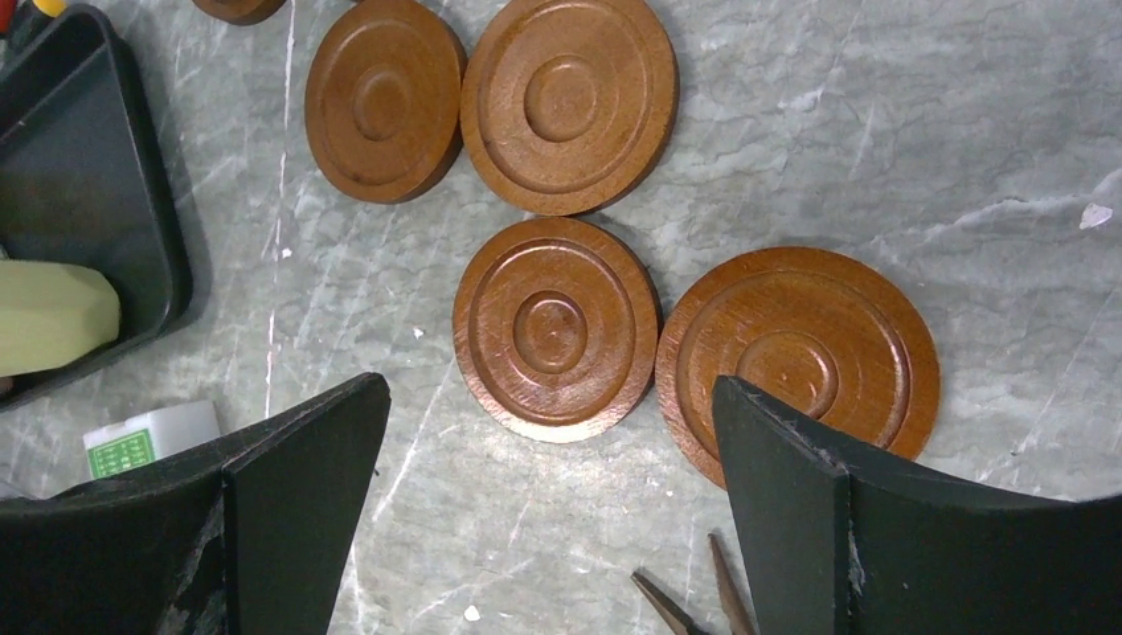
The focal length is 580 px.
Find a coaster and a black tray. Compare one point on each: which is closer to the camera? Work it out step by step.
Coaster: at (793, 318), depth ≈ 23.5 cm
Black tray: at (87, 205), depth ≈ 44.5 cm
Compare the depths: 23.5 < 44.5
Closer: coaster
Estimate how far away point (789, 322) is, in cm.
23.6
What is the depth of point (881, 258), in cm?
22.7
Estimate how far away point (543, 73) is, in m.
0.28
